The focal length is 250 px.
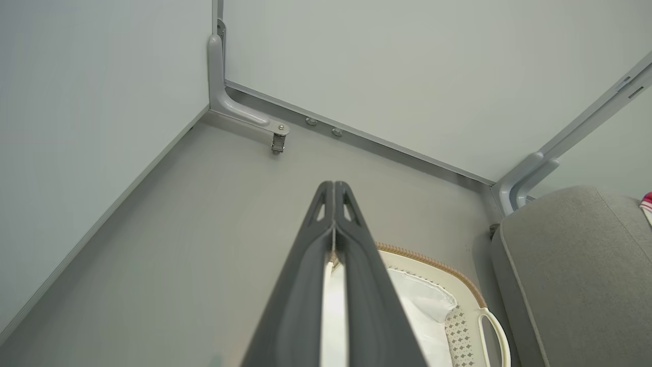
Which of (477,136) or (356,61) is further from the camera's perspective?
(477,136)

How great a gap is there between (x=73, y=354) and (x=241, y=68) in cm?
65.5

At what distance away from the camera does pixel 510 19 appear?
0.501 metres

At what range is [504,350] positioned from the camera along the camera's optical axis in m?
0.351

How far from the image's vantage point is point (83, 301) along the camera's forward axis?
365 millimetres

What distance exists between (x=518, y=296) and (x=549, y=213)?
18.8 cm

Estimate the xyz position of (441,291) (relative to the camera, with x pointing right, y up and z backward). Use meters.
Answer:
(0.220, -0.222, -0.464)

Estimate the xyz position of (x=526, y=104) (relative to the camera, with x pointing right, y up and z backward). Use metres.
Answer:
(0.512, 0.179, -0.619)

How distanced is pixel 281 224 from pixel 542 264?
544mm

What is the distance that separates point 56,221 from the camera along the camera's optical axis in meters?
0.293

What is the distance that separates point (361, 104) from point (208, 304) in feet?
1.907

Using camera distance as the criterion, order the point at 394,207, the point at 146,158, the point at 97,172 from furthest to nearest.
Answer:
the point at 394,207 > the point at 146,158 > the point at 97,172

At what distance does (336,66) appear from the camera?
626 millimetres

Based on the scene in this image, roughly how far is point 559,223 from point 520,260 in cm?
11.1

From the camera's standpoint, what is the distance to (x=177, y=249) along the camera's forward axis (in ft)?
1.508

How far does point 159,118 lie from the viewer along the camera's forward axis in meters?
0.435

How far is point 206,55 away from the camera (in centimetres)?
51.1

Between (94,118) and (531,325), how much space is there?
2.615 feet

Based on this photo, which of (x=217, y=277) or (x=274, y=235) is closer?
(x=217, y=277)

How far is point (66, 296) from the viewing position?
361mm

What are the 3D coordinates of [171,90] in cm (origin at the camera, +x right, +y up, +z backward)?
(-27.6, 15.1, -44.1)

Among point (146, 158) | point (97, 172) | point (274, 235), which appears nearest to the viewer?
point (97, 172)

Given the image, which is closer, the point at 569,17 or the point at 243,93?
the point at 569,17
